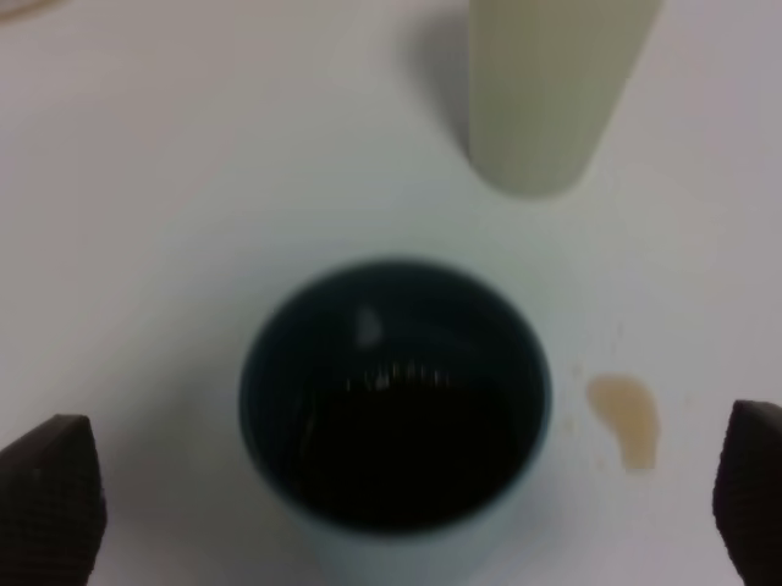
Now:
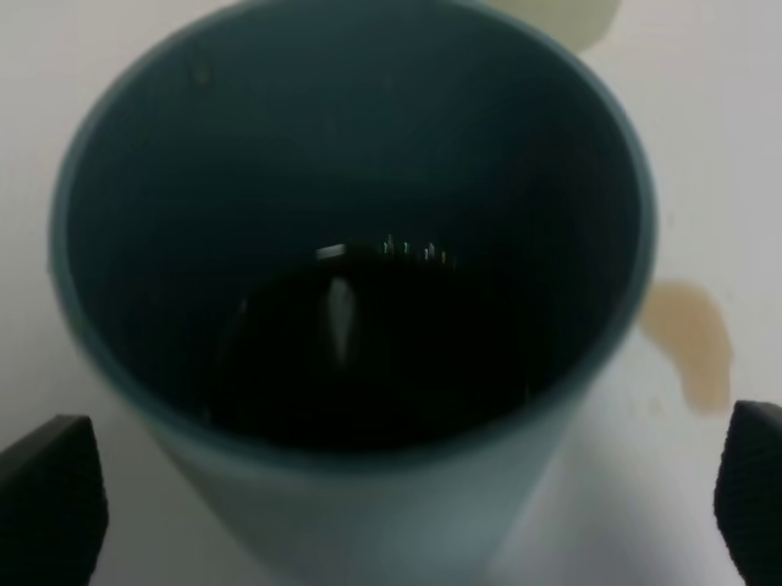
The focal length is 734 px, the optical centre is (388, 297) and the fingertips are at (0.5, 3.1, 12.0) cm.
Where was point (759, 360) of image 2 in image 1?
[679, 436]
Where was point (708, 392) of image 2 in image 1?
[640, 458]
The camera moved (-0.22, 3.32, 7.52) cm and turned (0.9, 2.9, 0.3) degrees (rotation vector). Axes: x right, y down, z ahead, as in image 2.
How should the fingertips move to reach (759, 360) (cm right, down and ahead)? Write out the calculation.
Match in image 1: (679, 436)
Lens distortion: small
Corrected for the turn = (679, 436) rotated by (-0.9, -2.9, -0.3) degrees = (638, 444)
Parallax in x = 638 - 759 = -121 px
Pixels from centre = 638 - 388 = 250 px
Depth = (focal length * move right - pixels from centre * move ahead) / parallax = (734 * (-0.22) - 250 * 7.52) / (-121) = (-161.48 - 1880) / (-121) = -2041.48 / (-121) = 16.9 cm
Right of the camera ~ 8.4 cm
Down from the camera ~ 1.4 cm
From the fingertips = (right, down, depth) - fingertips = (8.4, 1.4, 16.9) - (0.5, 3.1, 12.0) = (7.9, -1.7, 4.9) cm
Between the fingers? no
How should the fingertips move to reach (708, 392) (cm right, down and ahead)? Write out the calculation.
Match in image 1: (640, 458)
Lens distortion: small
Corrected for the turn = (640, 458) rotated by (-0.9, -2.9, -0.3) degrees = (601, 466)
Parallax in x = 601 - 708 = -107 px
Pixels from centre = 601 - 388 = 213 px
Depth = (focal length * move right - pixels from centre * move ahead) / parallax = (734 * (-0.22) - 213 * 7.52) / (-107) = (-161.48 - 1601.76) / (-107) = -1763.24 / (-107) = 16.5 cm
Right of the camera = (x - centre x) * depth / focal length = (708 - 388) * 16.5 / 734 = 7.2 cm
Down from the camera = (y - centre y) * depth / focal length = (392 - 297) * 16.5 / 734 = 2.1 cm
From the fingertips = (right, down, depth) - fingertips = (7.2, 2.1, 16.5) - (0.5, 3.1, 12.0) = (6.7, -1.0, 4.5) cm
Between the fingers? no
